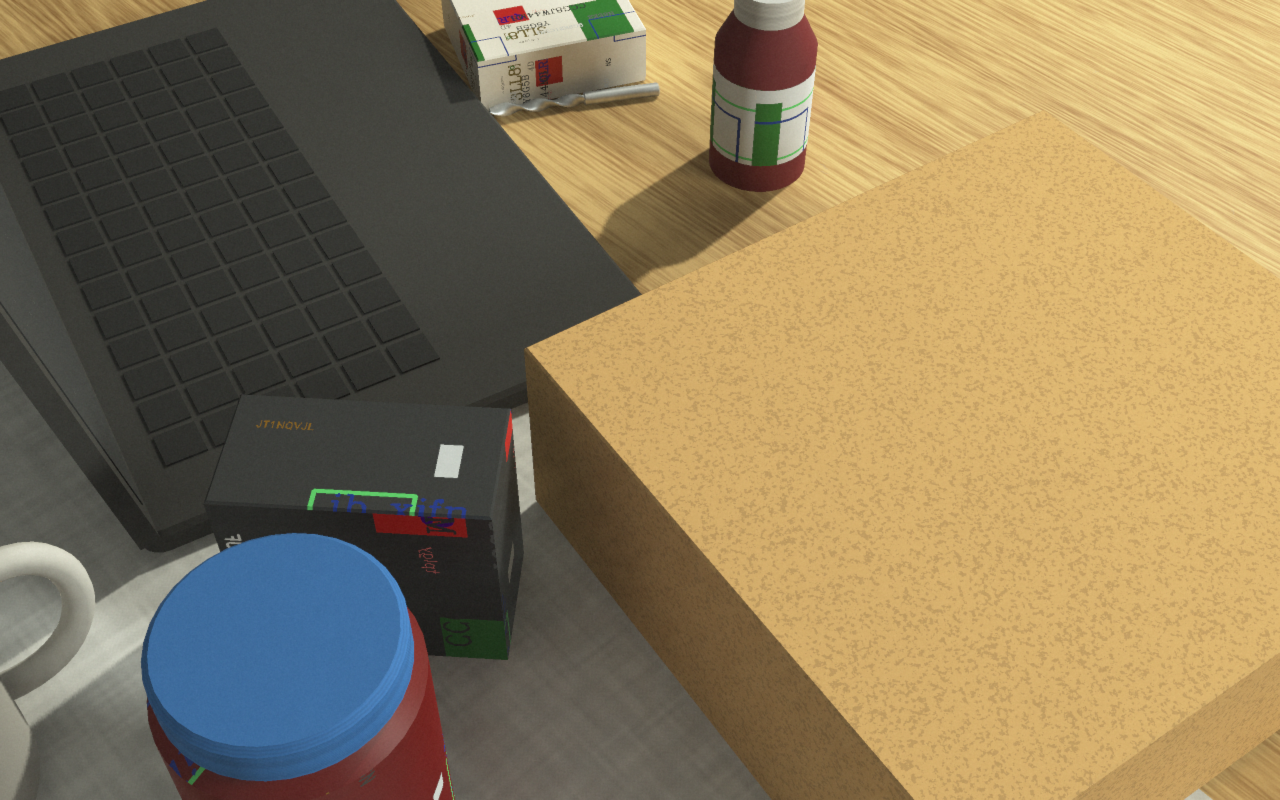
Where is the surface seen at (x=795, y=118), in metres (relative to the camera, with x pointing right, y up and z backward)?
(0.069, 0.124, -0.649)

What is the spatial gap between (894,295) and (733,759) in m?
0.166

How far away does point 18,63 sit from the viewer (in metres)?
0.714

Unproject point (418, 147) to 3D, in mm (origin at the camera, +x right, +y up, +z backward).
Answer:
(-101, 115, -672)

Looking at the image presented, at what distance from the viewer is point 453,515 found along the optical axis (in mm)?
445

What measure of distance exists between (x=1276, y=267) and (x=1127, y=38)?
17.5cm

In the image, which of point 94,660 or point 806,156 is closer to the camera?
point 94,660

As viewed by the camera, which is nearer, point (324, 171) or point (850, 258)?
point (850, 258)

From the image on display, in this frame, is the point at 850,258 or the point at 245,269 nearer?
the point at 850,258

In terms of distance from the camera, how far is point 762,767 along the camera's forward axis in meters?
0.463

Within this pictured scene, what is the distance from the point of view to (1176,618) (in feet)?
1.371

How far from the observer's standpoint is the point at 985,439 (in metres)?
0.463

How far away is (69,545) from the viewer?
0.535 m

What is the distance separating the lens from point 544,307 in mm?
602

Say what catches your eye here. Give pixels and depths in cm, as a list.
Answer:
- jar (293,679): 35.7 cm

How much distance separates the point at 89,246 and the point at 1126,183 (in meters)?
0.422

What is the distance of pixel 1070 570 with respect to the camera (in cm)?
42.9

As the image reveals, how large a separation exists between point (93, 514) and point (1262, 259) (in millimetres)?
496
